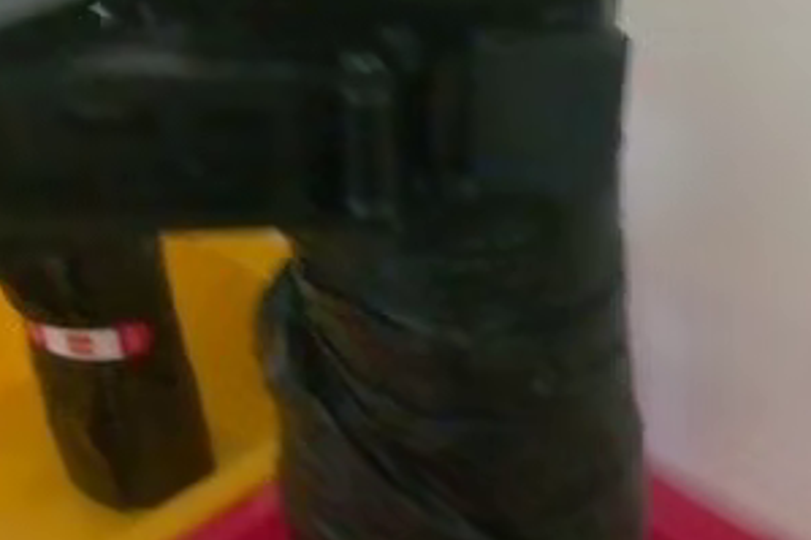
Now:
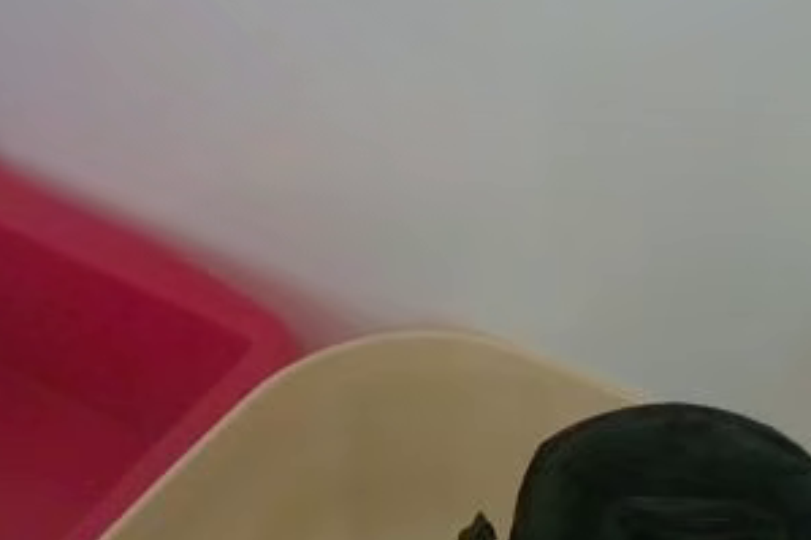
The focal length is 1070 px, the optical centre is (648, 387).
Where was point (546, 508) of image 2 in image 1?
moved
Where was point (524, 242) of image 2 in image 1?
out of view
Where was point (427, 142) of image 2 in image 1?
out of view
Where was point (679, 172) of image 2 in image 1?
out of view
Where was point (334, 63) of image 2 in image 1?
out of view
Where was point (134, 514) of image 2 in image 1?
out of view
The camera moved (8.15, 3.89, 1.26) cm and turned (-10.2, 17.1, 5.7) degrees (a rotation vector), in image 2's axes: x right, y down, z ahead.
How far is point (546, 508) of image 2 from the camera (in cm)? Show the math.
Match in image 1: it moved, so can't triangulate
Depth by eye ≈ 14.4 cm
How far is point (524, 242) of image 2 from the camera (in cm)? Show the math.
Match in image 1: out of view, so can't triangulate
Depth by eye ≈ 25.4 cm
